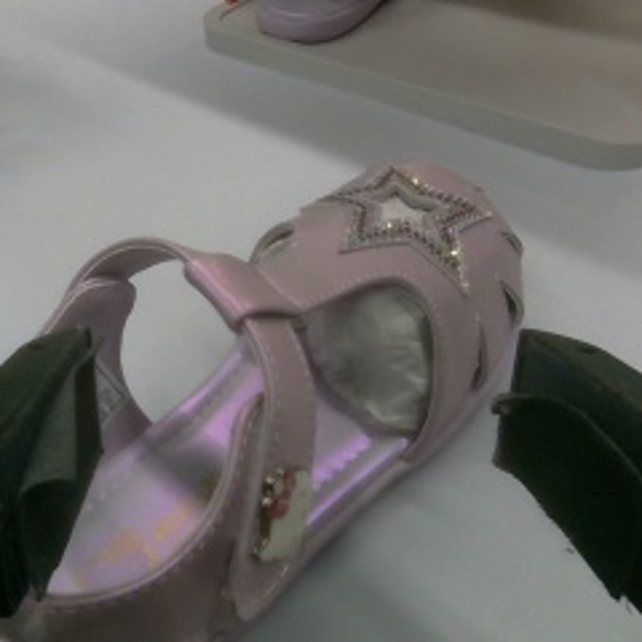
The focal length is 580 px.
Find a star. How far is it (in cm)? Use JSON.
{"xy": [413, 215], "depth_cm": 14.7}
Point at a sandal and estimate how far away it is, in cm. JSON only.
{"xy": [367, 306], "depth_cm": 13.3}
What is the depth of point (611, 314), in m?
0.18
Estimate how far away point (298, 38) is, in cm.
29.8
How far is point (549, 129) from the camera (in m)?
0.23
